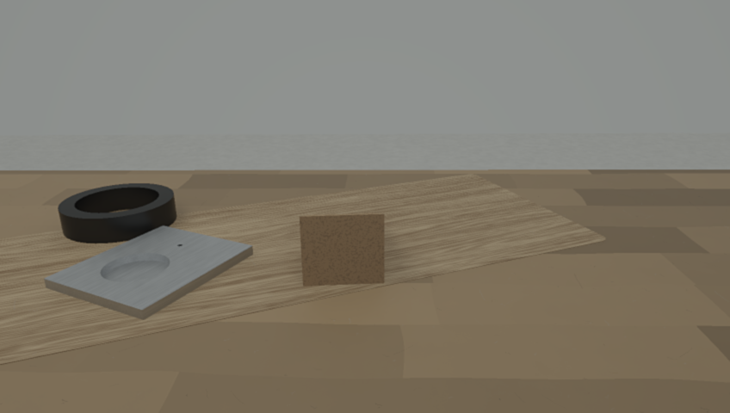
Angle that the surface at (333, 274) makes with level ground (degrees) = 90
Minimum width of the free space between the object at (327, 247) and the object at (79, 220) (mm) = 132
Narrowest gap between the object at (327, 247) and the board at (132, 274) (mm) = 45
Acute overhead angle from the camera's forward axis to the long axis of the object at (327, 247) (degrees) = 3
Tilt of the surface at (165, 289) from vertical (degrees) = 89
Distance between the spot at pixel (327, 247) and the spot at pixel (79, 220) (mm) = 241
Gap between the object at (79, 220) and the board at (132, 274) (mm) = 8
